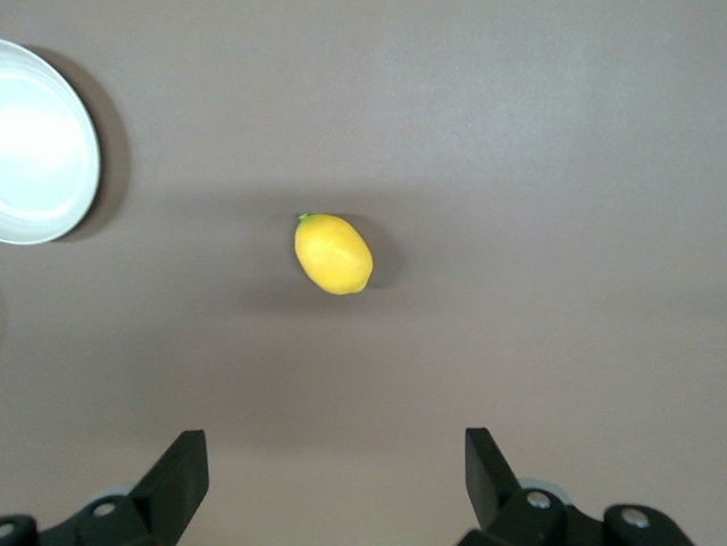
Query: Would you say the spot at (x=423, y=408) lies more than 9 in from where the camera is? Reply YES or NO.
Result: YES
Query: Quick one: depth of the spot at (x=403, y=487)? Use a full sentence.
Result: The camera sees the spot at (x=403, y=487) at a depth of 19.8 in.
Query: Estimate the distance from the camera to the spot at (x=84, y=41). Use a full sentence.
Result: The distance from the camera to the spot at (x=84, y=41) comes out to 16.4 in.
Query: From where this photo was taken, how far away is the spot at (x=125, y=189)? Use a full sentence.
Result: The spot at (x=125, y=189) appears at a camera distance of 17.7 in.
